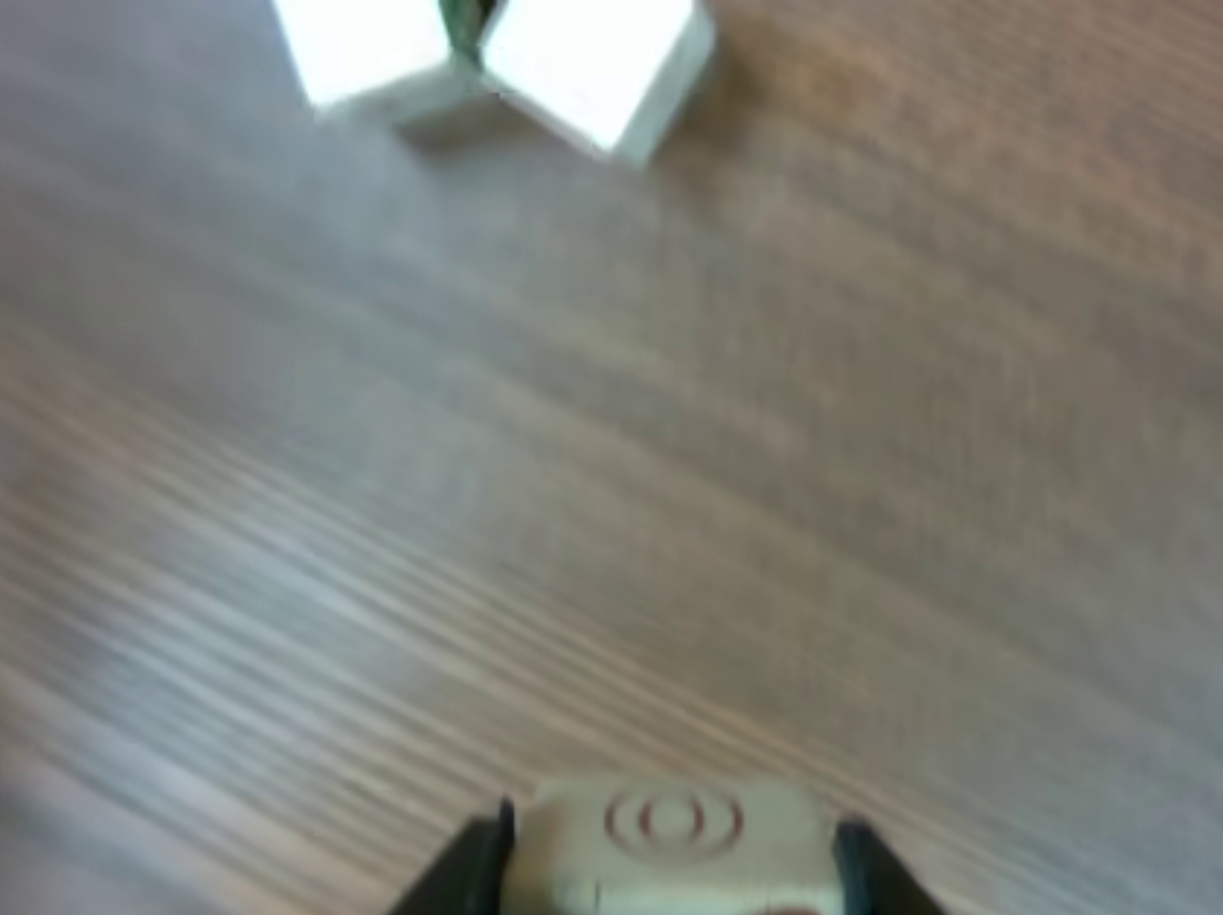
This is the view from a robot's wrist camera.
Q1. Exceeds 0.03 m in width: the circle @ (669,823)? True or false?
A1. False.

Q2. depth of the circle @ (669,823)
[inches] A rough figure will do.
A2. Roughly 3 in.

